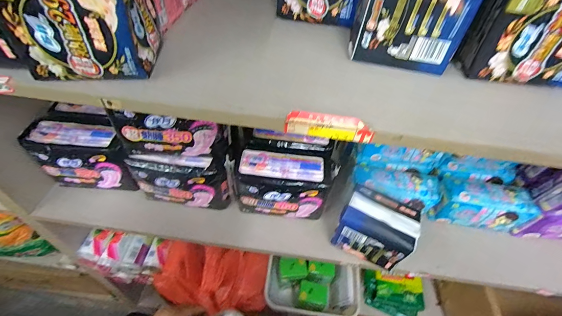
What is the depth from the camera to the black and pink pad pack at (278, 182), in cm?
53.3
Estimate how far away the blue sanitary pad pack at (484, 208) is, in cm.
55.6
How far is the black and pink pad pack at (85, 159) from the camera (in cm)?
54.1
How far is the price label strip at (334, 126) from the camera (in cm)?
28.7
